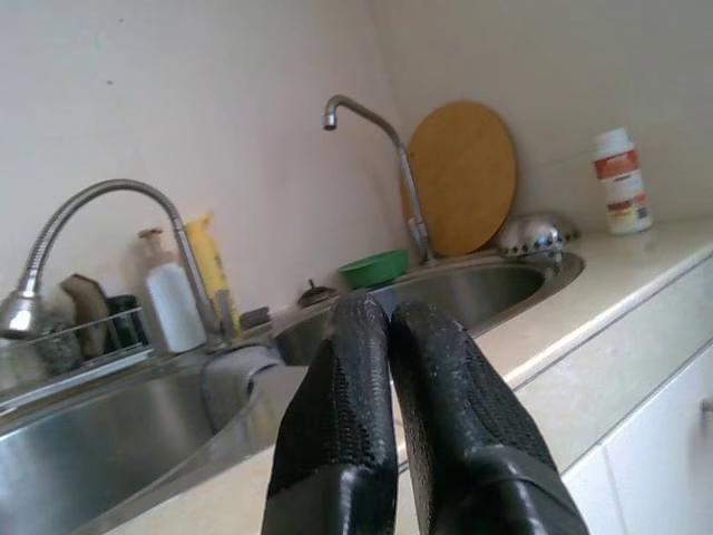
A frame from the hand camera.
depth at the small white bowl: No small white bowl in view
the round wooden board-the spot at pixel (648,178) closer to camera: The spot at pixel (648,178)
